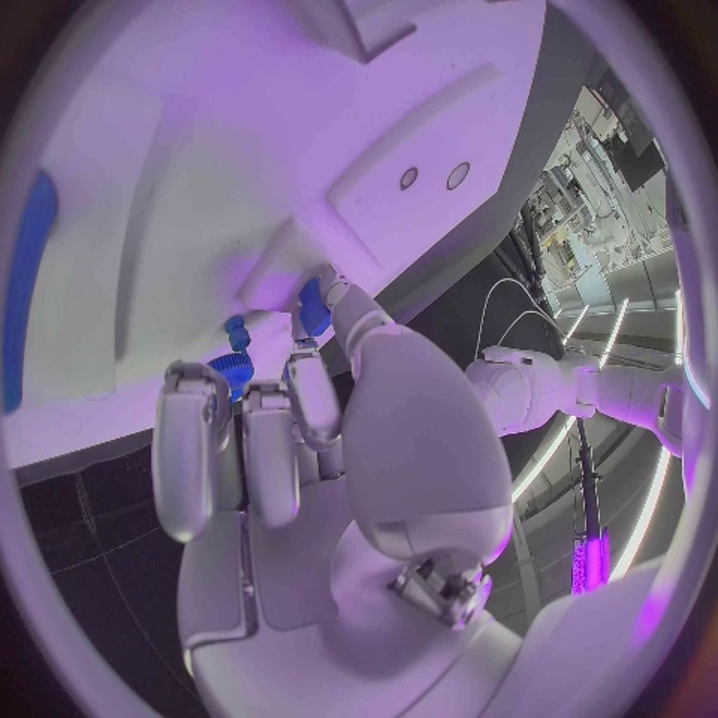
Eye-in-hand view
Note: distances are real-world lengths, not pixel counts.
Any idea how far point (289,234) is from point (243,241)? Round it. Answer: 2 centimeters
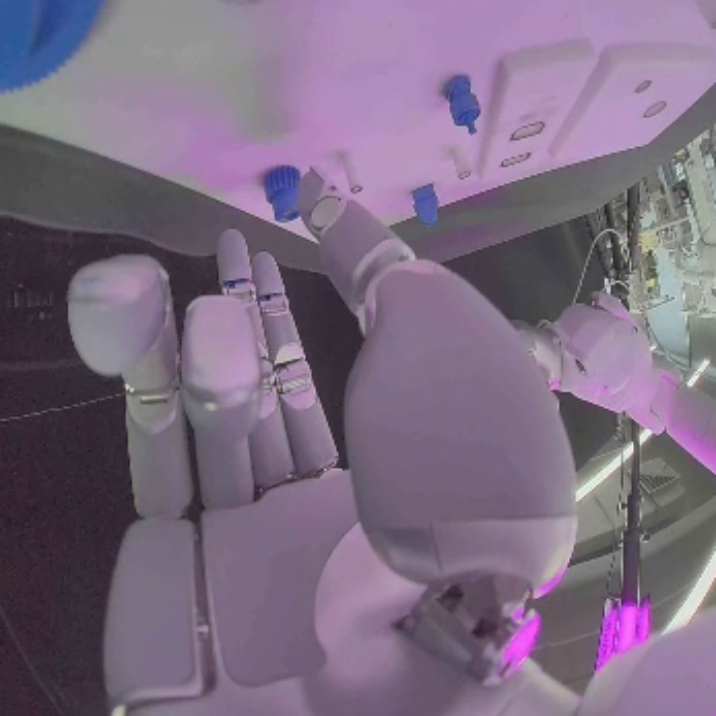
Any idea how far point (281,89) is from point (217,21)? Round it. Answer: 4 centimeters
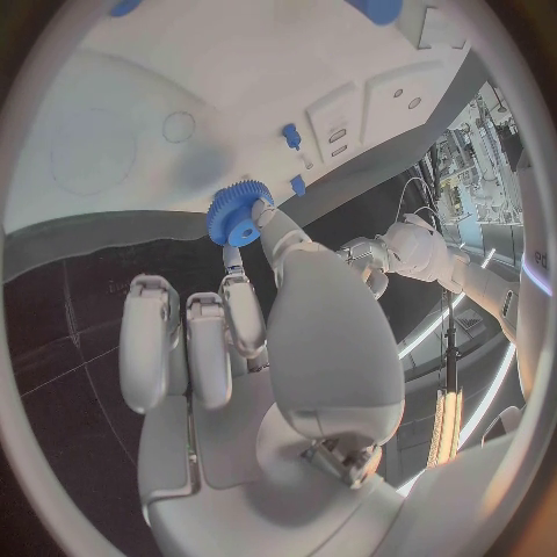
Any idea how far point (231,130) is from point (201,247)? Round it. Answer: 79 centimeters
